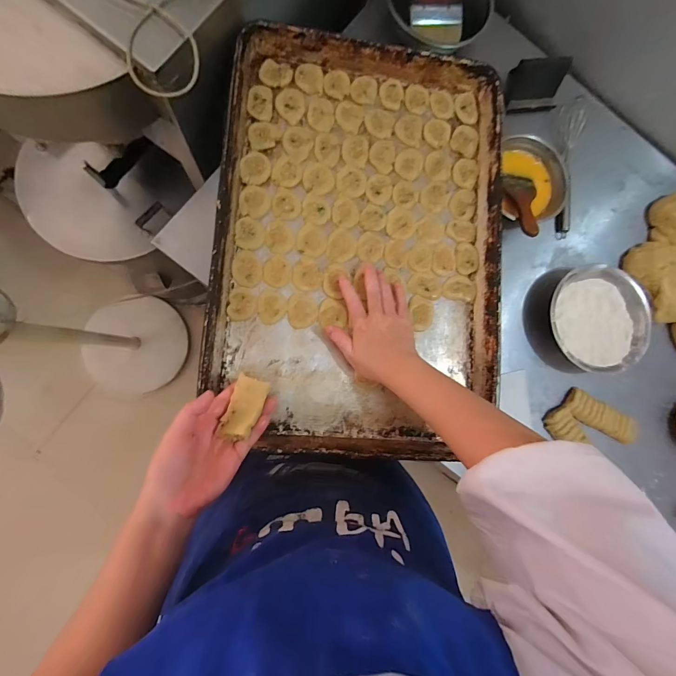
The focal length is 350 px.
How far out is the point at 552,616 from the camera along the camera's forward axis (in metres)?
0.22

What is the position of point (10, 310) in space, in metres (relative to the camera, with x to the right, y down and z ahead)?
(-0.548, -0.046, 0.584)

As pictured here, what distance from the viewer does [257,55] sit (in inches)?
21.03

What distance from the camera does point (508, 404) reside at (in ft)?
2.03

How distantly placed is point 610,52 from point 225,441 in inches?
40.53

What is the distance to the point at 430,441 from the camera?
50.4 centimetres

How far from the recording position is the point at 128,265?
3.079 feet

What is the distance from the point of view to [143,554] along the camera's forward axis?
1.064ft

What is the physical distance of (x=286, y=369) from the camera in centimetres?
49.4

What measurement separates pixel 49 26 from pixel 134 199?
0.46m

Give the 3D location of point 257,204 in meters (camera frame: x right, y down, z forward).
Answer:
(-0.118, -0.196, 0.511)

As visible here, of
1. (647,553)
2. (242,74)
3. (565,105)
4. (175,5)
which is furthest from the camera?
(565,105)

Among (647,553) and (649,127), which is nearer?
(647,553)

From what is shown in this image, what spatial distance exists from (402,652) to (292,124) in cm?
60.7

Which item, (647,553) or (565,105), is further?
(565,105)

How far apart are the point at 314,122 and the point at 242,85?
11.3 centimetres

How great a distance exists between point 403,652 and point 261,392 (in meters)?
0.27

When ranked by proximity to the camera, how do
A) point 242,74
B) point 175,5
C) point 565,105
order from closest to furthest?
point 175,5, point 242,74, point 565,105

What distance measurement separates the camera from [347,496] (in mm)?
434

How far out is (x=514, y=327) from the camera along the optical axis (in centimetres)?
64.4

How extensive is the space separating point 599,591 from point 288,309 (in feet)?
1.37

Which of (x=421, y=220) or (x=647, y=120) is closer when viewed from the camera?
(x=421, y=220)

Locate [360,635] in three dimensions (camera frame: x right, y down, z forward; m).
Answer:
(0.011, 0.152, 0.178)
